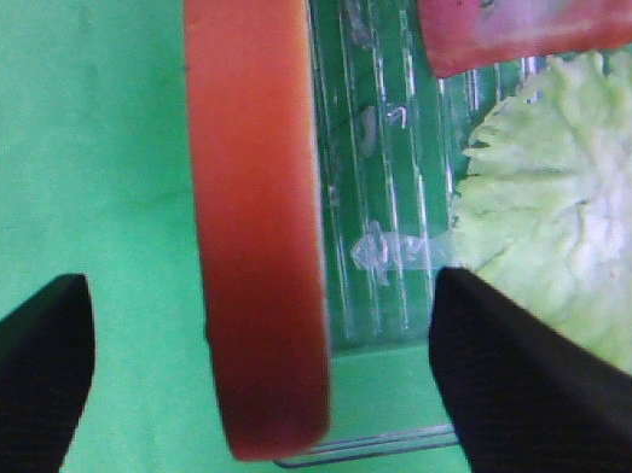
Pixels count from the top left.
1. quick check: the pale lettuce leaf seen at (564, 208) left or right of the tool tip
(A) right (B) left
A
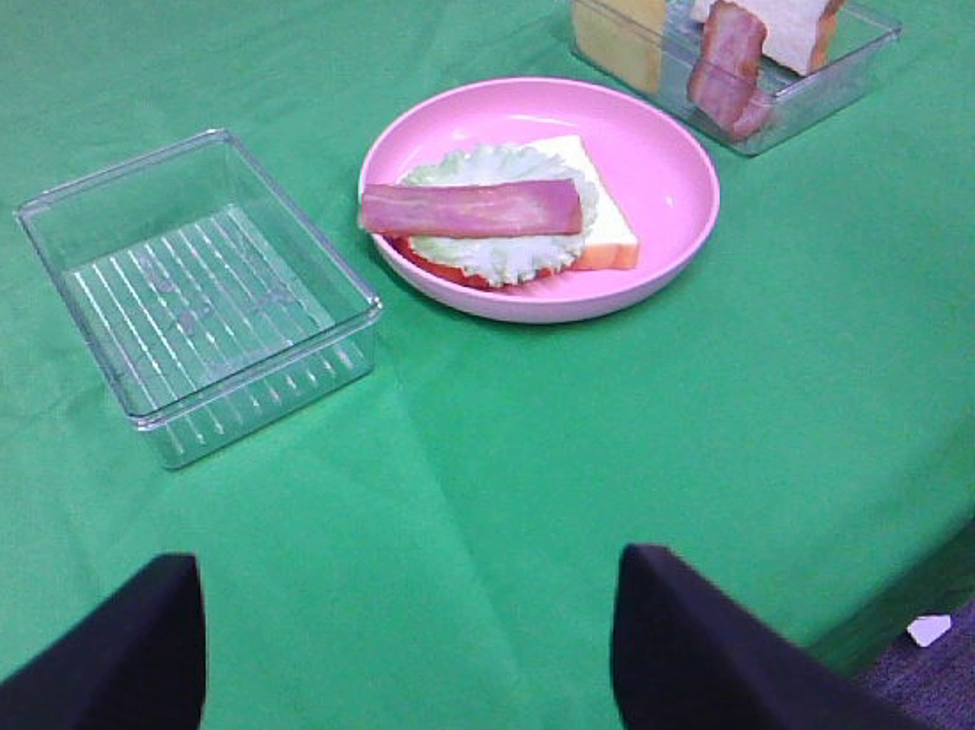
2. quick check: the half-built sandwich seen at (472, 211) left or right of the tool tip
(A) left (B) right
B
